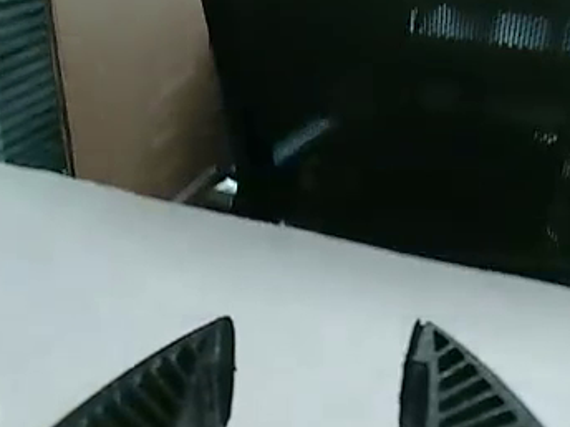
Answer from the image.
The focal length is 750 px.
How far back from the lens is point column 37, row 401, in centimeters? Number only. 38.0
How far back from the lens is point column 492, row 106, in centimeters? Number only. 59.5
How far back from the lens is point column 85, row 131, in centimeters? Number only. 160.9
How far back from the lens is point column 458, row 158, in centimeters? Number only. 62.7
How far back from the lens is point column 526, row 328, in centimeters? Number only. 46.5
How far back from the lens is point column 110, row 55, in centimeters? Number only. 159.6
